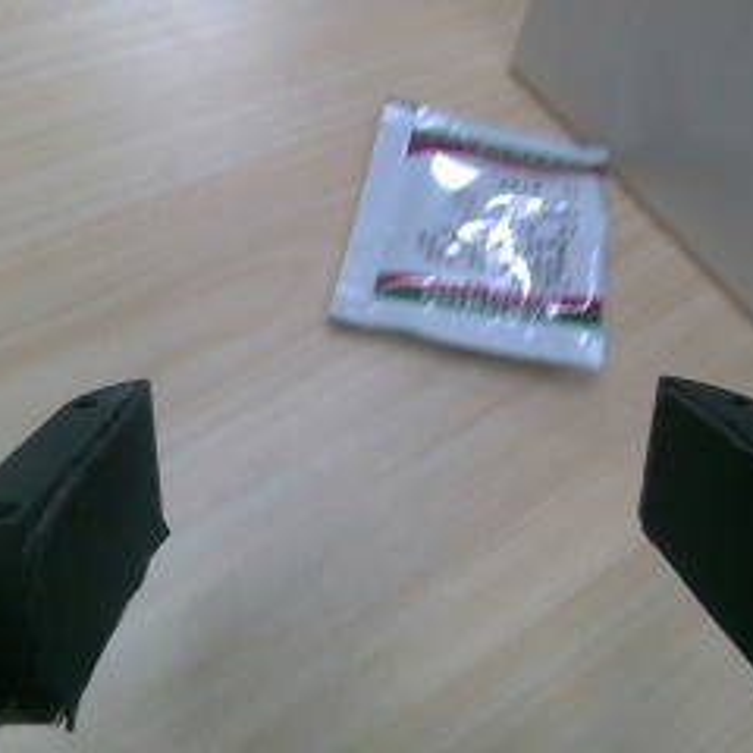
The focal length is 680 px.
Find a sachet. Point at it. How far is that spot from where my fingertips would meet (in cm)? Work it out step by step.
Where the fingertips would meet: pixel (394, 422), depth: about 11.4 cm
Sachet: pixel (478, 233), depth: about 18.7 cm
Forward = object depth - fingertip depth = 18.7 - 11.4 = 7.3 cm
Right of the fingertips: about 2.9 cm
Down from the fingertips: about -4.7 cm
Total distance = sqrt(forward^2 + right^2 + down^2) = sqrt(7.3^2 + 2.9^2 + (-4.7)^2) = 9.2 cm
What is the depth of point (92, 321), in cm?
17.3
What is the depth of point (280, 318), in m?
0.178
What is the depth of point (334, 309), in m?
0.178
